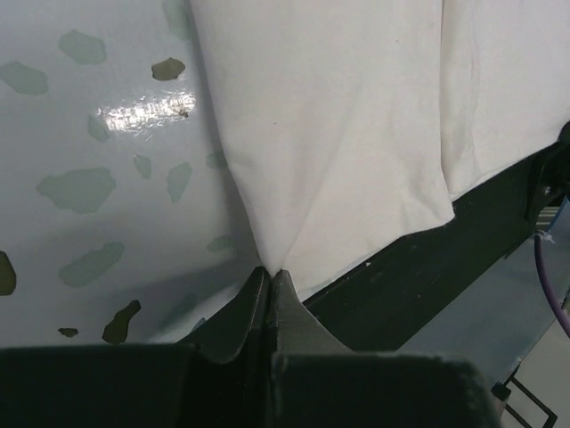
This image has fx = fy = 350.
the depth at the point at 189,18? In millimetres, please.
104 millimetres
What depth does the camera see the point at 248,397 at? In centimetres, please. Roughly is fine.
6 centimetres
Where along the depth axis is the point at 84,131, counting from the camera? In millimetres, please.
99 millimetres
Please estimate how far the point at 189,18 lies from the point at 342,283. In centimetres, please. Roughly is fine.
16 centimetres
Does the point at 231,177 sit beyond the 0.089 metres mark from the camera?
yes
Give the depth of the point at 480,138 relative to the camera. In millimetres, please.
208 millimetres
